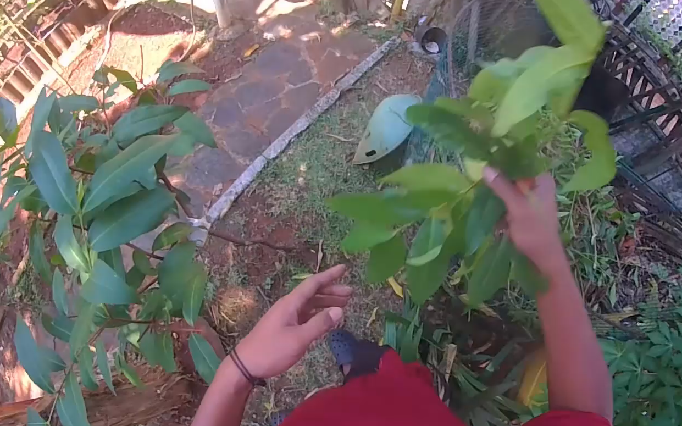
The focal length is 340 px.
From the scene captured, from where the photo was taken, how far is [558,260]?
321 millimetres

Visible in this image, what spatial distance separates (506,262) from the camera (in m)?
0.395

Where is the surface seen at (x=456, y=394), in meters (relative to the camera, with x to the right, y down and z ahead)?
(0.500, 0.762, 1.229)

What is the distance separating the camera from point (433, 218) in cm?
46.5

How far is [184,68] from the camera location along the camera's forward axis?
0.709m

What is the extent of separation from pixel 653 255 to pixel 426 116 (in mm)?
2356

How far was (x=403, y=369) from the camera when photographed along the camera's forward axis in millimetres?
554

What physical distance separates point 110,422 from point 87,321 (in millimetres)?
735

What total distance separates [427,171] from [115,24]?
3.437 m

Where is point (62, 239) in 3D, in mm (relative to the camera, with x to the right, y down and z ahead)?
(-393, 21, 355)

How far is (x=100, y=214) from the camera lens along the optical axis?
36.0cm

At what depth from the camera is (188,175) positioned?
5.732ft

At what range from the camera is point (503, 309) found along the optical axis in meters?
1.167

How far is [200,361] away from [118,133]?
514 mm

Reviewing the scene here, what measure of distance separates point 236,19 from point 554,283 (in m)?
2.607

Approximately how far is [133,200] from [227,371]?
256 millimetres

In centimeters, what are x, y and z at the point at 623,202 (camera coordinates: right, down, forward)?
(184.5, -15.1, 164.0)

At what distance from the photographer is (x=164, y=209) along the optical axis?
40.9 cm
